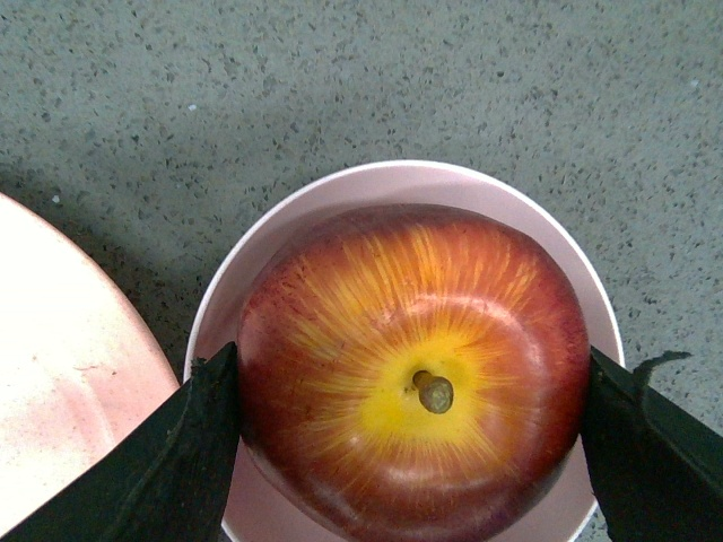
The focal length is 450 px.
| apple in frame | True |
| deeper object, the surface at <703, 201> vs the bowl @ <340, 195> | The surface at <703, 201> |
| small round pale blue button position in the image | No small round pale blue button visible |
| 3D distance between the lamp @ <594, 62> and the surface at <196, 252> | No lamp visible |
